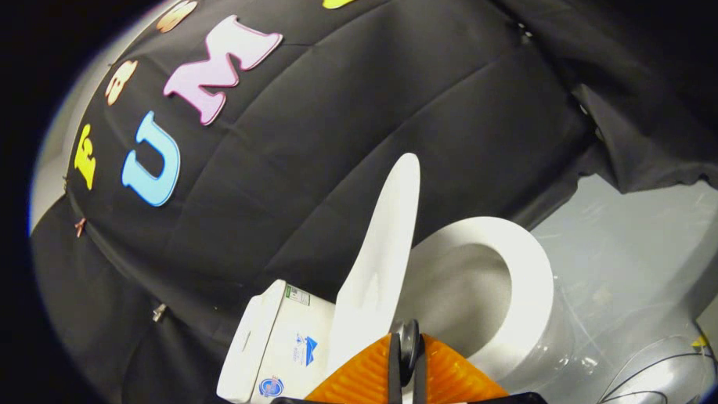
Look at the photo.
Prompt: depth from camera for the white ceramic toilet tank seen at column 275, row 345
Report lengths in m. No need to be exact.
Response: 0.41

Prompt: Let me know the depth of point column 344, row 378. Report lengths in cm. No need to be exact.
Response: 9

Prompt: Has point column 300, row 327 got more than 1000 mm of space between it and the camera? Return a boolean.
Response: False

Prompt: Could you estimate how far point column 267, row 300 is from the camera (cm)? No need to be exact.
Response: 56

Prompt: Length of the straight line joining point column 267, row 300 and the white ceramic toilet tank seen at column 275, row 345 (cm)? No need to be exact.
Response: 17

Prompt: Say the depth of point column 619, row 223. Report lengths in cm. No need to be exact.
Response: 49

